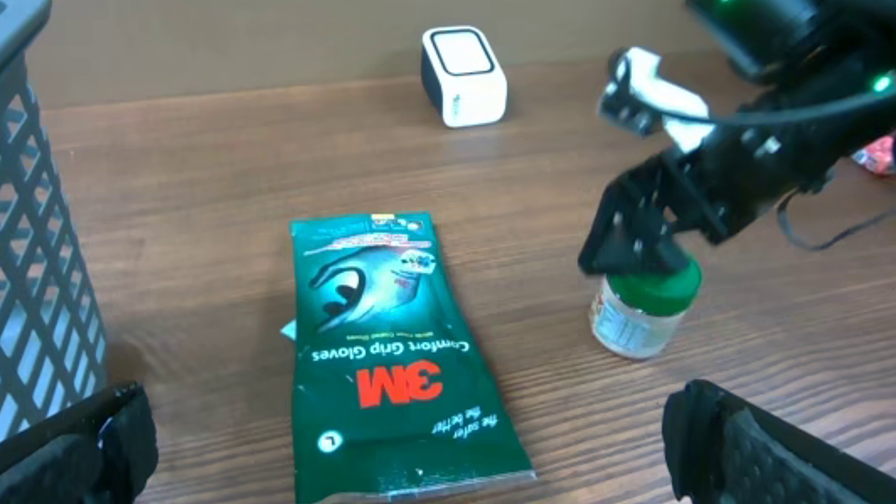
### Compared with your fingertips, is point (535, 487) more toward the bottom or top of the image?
Point (535, 487) is nearer the bottom of the image than the fingertips.

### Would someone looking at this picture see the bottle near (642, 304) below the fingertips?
No.

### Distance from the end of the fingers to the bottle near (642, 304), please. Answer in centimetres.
It measures 33 centimetres.

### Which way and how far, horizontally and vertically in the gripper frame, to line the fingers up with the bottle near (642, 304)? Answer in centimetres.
Move 16 centimetres right and 15 centimetres down.

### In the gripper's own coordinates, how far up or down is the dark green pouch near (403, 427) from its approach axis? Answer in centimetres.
You'd move 19 centimetres down.

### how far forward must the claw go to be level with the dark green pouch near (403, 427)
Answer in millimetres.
About 176 millimetres along the axis.

